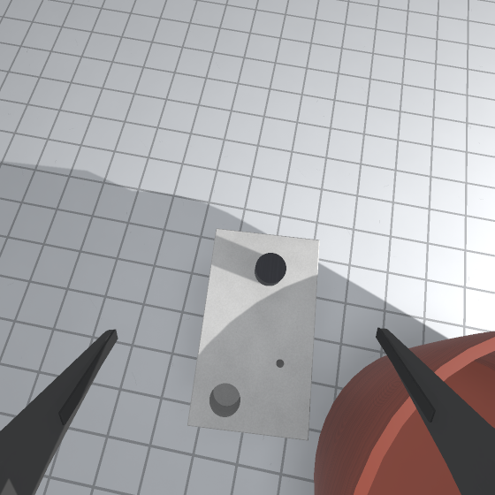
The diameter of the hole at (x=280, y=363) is 0.4 cm.
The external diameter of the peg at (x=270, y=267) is 1.6 cm.
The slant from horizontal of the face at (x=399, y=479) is 0°.
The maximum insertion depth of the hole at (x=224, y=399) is 1.9 cm.
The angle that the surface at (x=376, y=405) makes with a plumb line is 9°.
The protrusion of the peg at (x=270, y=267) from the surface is 1.3 cm.
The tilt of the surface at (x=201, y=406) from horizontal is 0°.
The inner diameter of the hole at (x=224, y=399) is 1.6 cm.
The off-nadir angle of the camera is 14°.
